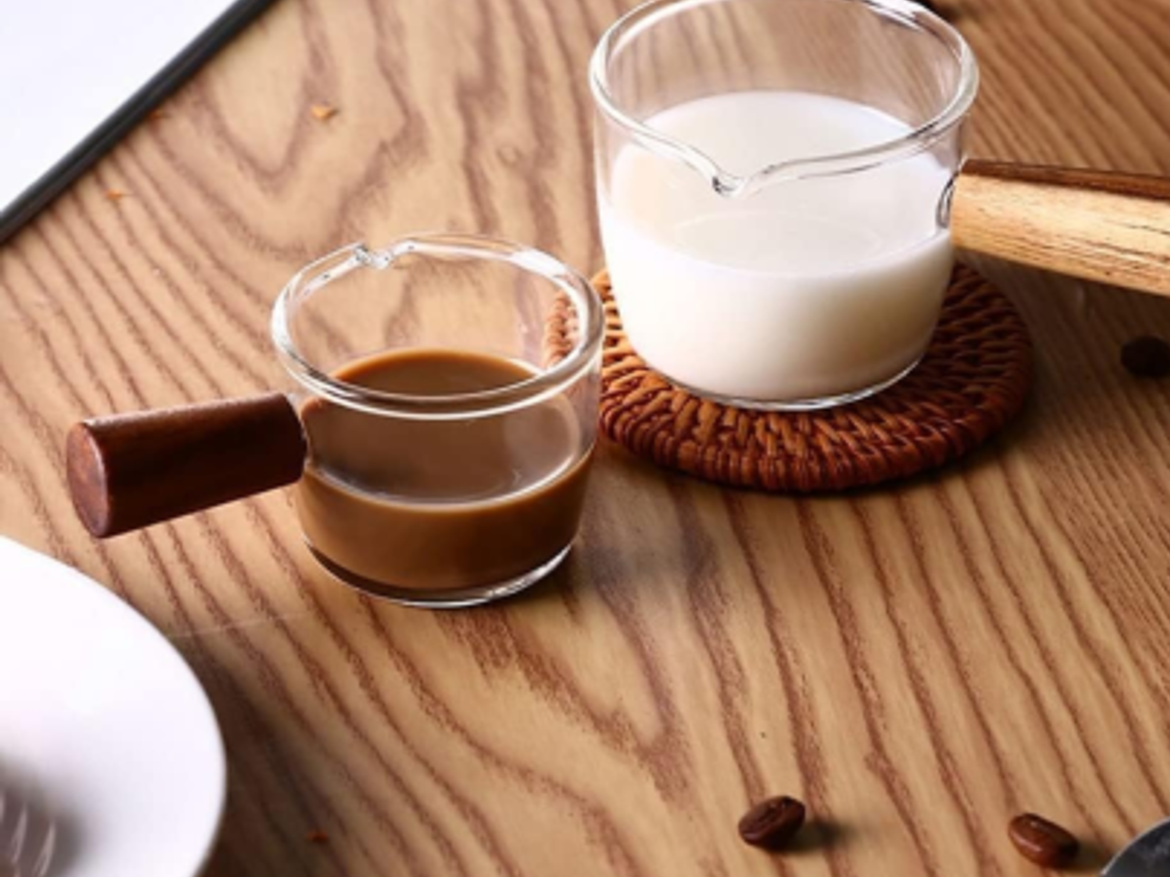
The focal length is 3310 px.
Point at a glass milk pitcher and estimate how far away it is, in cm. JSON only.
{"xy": [841, 189], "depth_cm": 59.5}
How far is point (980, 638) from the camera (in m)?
0.562
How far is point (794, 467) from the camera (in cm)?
59.2
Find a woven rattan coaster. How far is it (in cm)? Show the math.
Pixel: (838, 435)
Edges: (612, 435), (1029, 383)
Span in the image = sqrt((1029 - 612)^2 + (435 - 383)^2) = 420 px
Real span ≈ 7.7 cm
Distance from the camera = focal length * real span / span in the image = 3310 * 7.7 / 420 = 60.7 cm
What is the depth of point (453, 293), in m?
0.622
